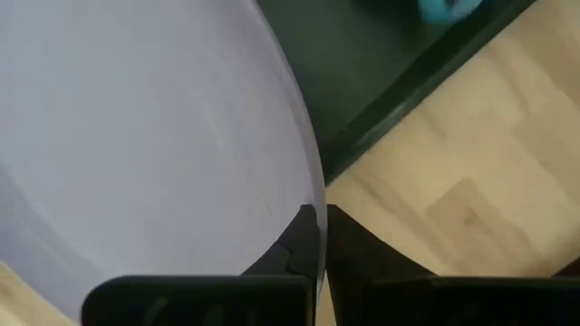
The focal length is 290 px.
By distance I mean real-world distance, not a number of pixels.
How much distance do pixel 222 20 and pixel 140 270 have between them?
0.14 metres

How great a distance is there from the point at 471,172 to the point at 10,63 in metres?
0.29

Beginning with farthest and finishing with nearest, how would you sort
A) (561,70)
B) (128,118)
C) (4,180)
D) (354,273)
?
(561,70)
(4,180)
(128,118)
(354,273)

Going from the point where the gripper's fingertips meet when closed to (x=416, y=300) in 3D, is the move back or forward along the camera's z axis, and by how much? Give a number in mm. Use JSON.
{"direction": "back", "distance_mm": 69}

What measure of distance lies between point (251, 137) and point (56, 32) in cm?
10.4

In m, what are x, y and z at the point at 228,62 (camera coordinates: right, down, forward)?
(-0.026, -0.043, 0.122)

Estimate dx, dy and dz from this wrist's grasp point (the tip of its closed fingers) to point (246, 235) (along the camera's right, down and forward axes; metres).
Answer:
(-0.033, 0.017, 0.037)

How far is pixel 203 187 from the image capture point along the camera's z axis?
14.8 cm

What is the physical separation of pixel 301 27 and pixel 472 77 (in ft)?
0.42

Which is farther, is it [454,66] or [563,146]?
[563,146]

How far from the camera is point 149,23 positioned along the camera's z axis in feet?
0.41

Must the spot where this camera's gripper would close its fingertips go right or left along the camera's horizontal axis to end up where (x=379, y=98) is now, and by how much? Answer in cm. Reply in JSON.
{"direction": "right", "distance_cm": 5.4}

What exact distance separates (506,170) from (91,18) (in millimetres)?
275

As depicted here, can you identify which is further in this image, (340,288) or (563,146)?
(563,146)

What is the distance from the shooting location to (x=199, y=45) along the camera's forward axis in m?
0.12

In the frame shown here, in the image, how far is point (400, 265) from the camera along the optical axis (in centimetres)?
6.2

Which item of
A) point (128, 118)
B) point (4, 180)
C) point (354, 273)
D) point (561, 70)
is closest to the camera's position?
point (354, 273)

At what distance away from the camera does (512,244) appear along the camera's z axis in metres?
0.23

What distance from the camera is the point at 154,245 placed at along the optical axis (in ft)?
0.54

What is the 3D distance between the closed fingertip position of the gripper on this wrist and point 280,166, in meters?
0.03

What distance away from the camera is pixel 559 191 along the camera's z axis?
0.716 feet

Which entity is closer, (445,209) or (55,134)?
(55,134)

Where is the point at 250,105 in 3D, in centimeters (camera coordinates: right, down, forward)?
(-1.7, -2.5, 12.5)

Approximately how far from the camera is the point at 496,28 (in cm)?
18.5

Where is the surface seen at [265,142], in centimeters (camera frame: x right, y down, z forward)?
(-1.1, -1.0, 12.8)

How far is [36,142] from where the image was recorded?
159 mm

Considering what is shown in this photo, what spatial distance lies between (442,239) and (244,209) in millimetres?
172
